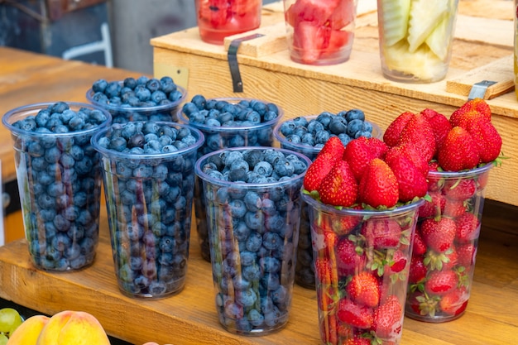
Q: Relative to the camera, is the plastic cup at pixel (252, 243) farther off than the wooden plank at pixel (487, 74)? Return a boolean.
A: false
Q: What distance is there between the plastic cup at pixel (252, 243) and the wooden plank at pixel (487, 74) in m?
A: 0.326 metres
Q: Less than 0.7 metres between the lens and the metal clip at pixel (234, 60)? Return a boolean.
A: false
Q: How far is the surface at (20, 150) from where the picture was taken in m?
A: 1.148 metres
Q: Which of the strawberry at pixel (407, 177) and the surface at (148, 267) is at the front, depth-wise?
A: the strawberry at pixel (407, 177)
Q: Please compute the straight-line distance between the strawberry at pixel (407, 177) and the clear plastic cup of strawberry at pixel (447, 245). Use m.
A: 0.110 metres
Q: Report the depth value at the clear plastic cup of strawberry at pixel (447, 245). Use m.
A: 1.045 metres
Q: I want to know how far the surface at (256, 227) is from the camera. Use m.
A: 1.025 metres
